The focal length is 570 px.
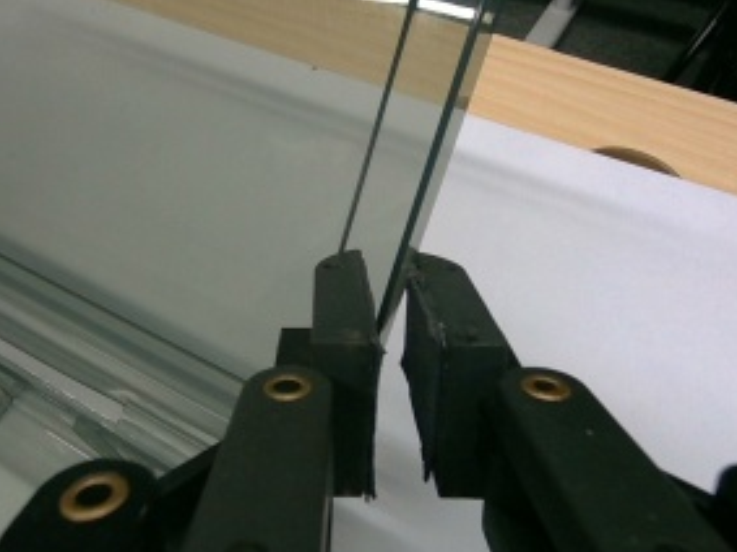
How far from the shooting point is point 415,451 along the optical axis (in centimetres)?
15.9

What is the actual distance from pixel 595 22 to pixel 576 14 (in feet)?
0.167

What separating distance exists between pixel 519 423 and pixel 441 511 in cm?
9.5

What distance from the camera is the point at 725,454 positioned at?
162 mm

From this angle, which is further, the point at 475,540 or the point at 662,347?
the point at 662,347

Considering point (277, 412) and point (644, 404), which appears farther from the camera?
point (644, 404)

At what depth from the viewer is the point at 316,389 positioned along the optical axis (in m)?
0.070

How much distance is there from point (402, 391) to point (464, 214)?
0.074 meters

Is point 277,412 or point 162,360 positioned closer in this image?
point 277,412

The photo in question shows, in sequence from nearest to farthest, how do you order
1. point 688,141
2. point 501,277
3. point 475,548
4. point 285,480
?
point 285,480 < point 475,548 < point 501,277 < point 688,141

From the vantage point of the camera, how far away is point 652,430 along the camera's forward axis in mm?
165

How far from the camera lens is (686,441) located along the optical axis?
0.539 ft

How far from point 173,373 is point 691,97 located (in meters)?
0.283

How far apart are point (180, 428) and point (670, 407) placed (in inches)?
5.50

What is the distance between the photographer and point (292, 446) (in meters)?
0.061

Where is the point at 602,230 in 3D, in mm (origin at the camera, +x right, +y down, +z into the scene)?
(83, -16, 206)

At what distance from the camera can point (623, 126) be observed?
0.277 meters

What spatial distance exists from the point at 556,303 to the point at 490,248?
2.9cm

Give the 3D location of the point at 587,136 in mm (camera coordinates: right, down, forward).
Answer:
(103, -66, 272)

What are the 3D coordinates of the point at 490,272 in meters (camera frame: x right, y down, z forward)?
(0.041, -0.001, 0.195)

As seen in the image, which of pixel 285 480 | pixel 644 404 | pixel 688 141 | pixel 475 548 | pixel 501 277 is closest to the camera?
pixel 285 480

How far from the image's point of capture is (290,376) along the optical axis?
72 mm

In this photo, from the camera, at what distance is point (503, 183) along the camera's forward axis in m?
0.218
